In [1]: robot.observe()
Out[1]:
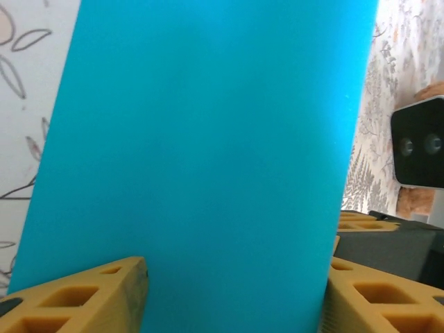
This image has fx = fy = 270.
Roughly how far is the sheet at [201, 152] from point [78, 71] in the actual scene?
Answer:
38 millimetres
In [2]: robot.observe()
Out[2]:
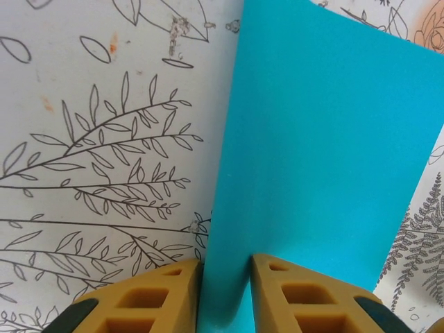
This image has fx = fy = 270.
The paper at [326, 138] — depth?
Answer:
91 millimetres
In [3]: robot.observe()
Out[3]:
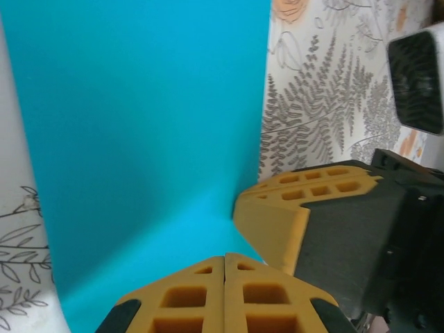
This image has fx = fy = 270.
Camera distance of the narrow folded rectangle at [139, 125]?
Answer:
91 millimetres
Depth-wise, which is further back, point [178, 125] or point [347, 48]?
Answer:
Point [347, 48]
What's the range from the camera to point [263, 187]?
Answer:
138 millimetres
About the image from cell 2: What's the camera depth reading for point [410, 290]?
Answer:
142 millimetres
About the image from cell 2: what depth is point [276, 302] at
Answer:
62 millimetres
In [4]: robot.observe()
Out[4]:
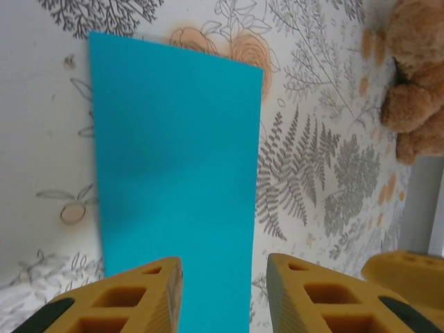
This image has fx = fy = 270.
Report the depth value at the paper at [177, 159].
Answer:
127 millimetres
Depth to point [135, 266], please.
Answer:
121 millimetres
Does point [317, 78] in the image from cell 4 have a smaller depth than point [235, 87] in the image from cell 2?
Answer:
No
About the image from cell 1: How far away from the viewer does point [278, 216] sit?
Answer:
64 millimetres
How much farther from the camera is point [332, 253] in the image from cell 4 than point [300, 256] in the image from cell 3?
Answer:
173 millimetres
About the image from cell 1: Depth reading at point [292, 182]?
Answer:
63 millimetres
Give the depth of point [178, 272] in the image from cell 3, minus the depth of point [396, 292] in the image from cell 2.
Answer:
-60 millimetres
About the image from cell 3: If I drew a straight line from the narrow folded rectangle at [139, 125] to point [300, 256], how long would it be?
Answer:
81 millimetres
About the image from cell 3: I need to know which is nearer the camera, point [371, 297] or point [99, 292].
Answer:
Point [99, 292]
